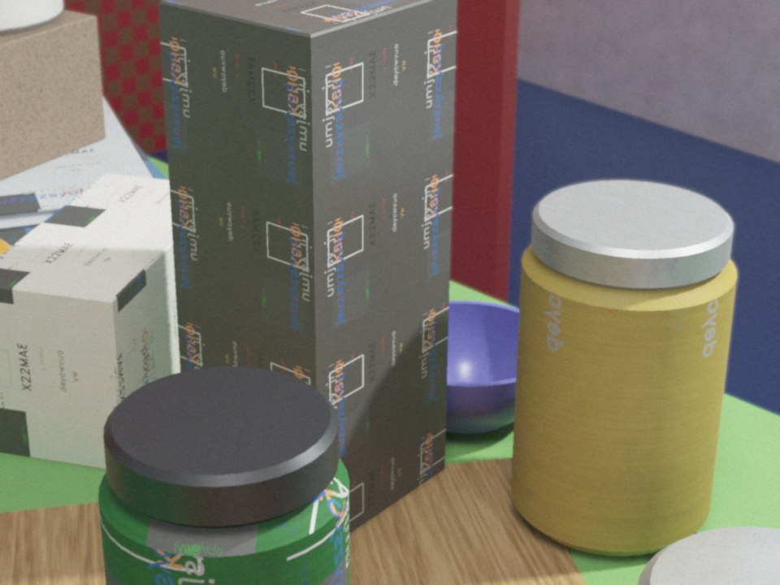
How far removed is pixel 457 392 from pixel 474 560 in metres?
0.077

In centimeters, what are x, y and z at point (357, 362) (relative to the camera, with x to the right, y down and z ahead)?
(-1.2, 2.5, 53.9)

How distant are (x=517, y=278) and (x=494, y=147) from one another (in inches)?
22.32

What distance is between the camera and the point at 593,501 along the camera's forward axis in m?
0.540

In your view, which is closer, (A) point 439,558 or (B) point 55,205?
(A) point 439,558

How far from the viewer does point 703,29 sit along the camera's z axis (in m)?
3.461

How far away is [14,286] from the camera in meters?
0.584

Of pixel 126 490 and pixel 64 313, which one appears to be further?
pixel 64 313

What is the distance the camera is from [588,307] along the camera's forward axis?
0.511 meters

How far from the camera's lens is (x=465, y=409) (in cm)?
60.8

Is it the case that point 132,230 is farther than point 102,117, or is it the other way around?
point 102,117

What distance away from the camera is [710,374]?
0.529 meters

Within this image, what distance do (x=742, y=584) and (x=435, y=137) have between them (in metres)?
0.188

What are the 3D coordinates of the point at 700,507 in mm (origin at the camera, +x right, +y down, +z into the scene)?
(115, 80, 556)

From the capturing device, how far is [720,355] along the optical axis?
0.531 m

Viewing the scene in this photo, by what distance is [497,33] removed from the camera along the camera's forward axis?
2209mm

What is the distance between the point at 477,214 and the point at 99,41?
124.6 cm
